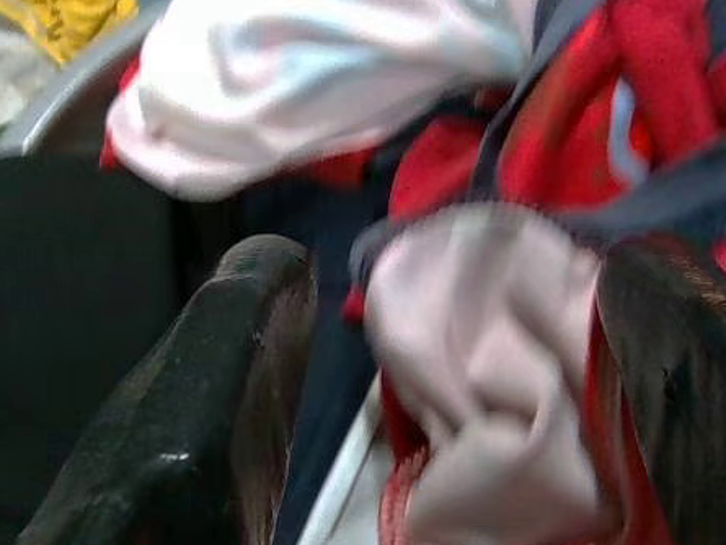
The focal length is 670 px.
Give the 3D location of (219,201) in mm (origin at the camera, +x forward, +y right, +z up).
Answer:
(256, -54, 27)

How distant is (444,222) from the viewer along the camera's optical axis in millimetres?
136

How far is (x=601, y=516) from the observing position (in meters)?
0.11

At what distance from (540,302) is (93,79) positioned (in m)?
0.25

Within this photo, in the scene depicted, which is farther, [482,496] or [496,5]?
[496,5]

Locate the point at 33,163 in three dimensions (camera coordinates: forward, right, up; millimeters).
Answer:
(271, -130, 43)

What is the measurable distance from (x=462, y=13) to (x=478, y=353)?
0.372ft

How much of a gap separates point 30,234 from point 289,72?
0.11 m

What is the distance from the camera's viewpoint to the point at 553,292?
0.402 ft

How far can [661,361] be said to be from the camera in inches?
3.06

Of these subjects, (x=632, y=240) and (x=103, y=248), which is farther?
(x=103, y=248)

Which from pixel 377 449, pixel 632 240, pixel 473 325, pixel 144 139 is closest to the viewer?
pixel 632 240

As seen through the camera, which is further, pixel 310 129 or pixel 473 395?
pixel 310 129

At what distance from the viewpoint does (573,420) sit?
0.11 meters

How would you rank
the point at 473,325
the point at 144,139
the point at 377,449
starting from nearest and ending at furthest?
1. the point at 473,325
2. the point at 377,449
3. the point at 144,139

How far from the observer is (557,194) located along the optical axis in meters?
0.15

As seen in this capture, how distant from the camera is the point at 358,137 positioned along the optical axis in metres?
0.22

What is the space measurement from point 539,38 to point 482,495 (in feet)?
0.39

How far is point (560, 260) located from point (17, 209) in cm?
20.8

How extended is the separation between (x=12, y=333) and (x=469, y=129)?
0.17 metres

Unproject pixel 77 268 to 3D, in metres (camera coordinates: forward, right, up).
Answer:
(0.242, -0.100, 0.002)

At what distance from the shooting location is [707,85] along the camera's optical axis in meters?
0.14

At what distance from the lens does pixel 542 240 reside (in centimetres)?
12.7
